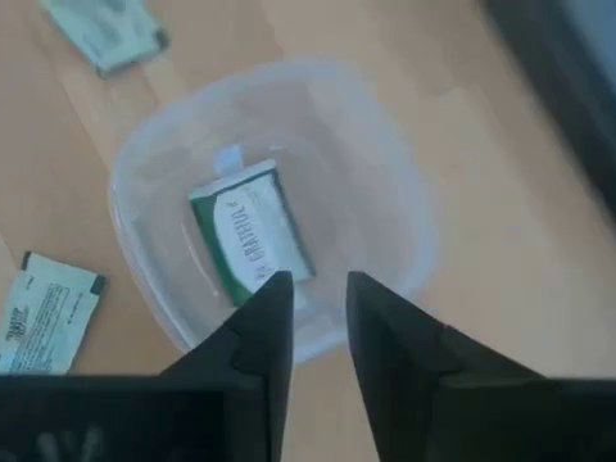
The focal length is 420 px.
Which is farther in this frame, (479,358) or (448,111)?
(448,111)

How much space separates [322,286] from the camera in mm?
175

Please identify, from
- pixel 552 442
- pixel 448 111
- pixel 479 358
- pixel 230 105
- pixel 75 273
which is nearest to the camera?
pixel 552 442

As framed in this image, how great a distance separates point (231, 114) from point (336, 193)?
56mm

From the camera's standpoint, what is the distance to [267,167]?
0.170 meters

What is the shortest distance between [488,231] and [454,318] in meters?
0.042

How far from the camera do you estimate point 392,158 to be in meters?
0.188

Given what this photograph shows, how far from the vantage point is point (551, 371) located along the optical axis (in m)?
0.192

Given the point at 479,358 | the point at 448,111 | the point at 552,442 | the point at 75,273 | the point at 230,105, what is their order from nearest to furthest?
the point at 552,442 < the point at 479,358 < the point at 75,273 < the point at 230,105 < the point at 448,111

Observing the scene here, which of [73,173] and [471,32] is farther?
[471,32]

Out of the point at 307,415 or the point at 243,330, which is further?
the point at 307,415

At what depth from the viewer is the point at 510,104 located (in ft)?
0.669

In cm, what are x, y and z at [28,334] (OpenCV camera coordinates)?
(-10.5, 3.9, 14.8)

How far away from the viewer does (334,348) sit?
0.567 feet

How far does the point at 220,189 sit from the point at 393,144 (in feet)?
0.263

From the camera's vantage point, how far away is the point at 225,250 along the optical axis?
0.535 feet

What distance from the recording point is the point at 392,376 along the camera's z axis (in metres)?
0.076

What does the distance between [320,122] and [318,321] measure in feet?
0.280

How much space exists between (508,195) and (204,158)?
0.138 meters

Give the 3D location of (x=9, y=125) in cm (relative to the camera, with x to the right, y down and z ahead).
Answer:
(-11.9, -4.2, 15.6)

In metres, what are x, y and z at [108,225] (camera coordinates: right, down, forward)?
(-0.080, -0.002, 0.160)

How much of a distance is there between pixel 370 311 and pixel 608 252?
175mm

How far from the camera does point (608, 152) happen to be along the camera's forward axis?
195 mm
